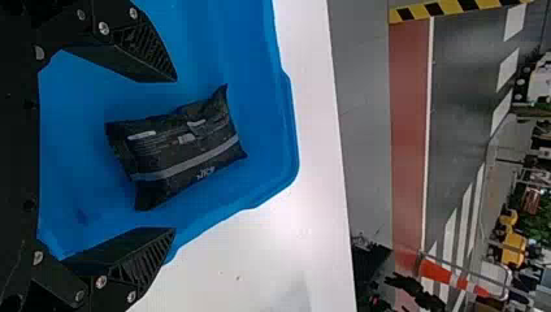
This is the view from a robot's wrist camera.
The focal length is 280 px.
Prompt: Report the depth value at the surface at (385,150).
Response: roughly 94.2 in

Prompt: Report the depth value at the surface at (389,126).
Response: roughly 93.5 in

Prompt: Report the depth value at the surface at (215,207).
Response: roughly 10.7 in

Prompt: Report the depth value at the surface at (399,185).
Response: roughly 108.2 in

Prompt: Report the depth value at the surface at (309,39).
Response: roughly 16.2 in

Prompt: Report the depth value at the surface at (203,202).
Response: roughly 10.9 in

